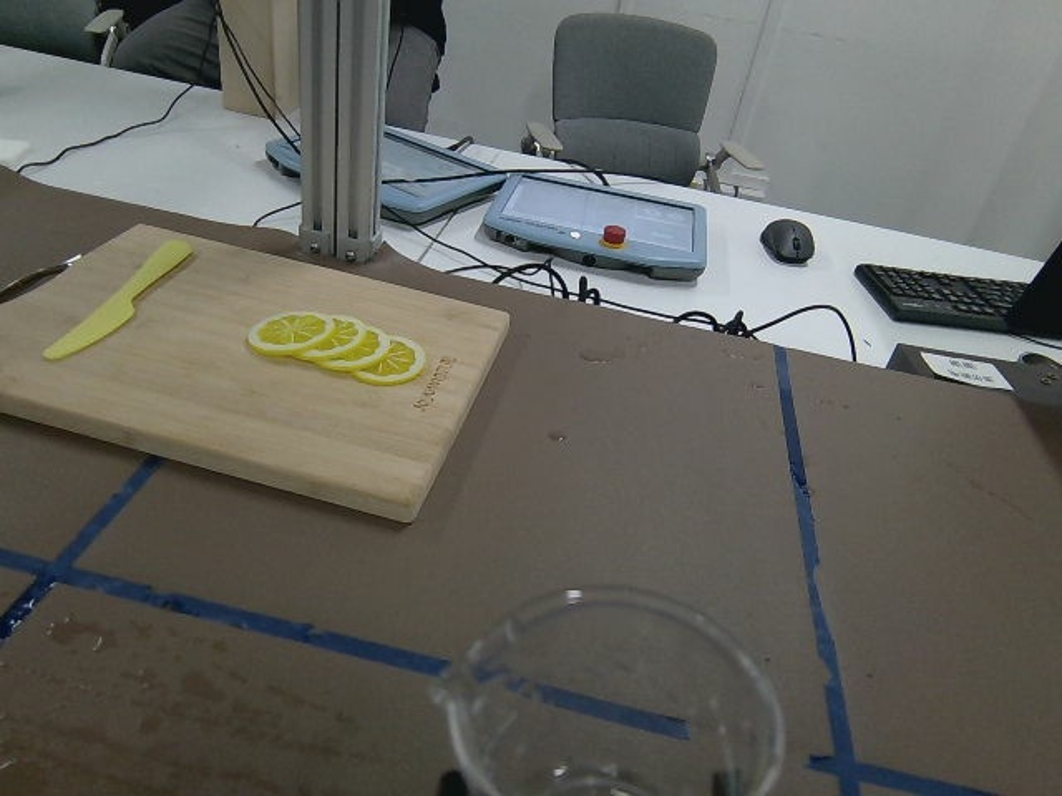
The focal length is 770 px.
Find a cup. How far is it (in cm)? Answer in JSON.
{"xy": [603, 689], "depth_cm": 36.8}
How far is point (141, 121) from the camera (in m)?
1.179
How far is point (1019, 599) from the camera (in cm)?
47.0
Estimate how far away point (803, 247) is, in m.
1.109
